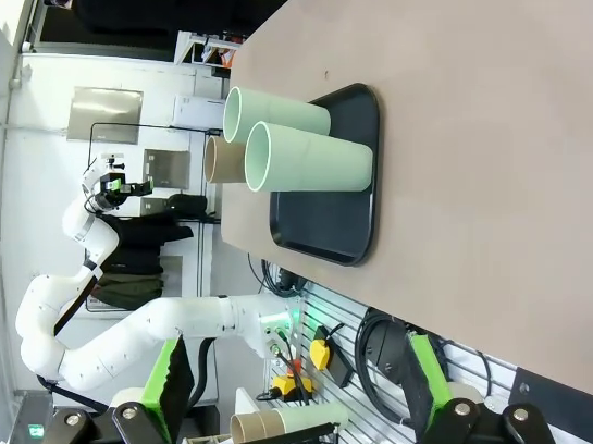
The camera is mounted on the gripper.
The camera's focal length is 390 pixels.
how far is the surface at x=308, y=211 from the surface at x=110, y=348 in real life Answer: 2.0 ft.
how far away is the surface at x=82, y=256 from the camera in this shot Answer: 12.5 ft.
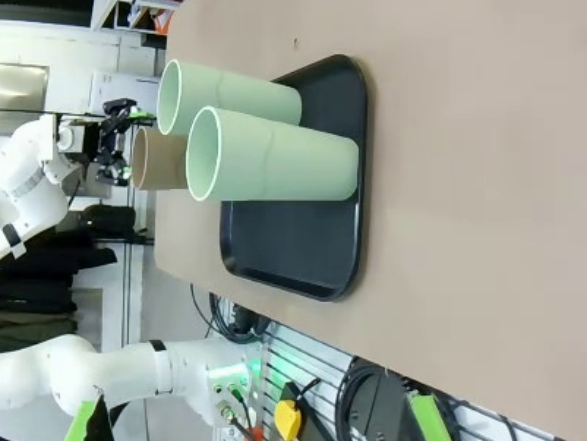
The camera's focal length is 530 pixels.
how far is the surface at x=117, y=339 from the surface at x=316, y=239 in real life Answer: 13.4 ft.
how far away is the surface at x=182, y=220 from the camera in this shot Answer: 3.3 ft.
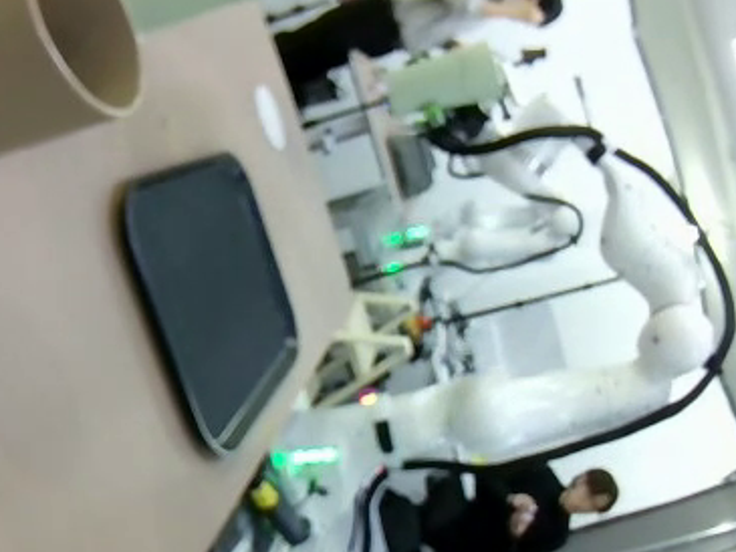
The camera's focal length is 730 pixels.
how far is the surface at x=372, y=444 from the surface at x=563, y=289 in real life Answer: 7.5 ft.
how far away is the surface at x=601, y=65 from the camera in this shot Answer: 11.9 ft.
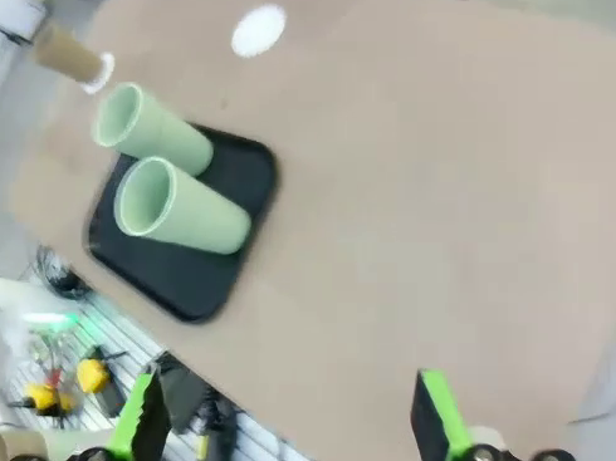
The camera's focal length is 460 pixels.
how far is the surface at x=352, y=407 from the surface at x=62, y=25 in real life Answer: 12.1 ft.
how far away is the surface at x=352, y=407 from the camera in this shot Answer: 1.5 ft.
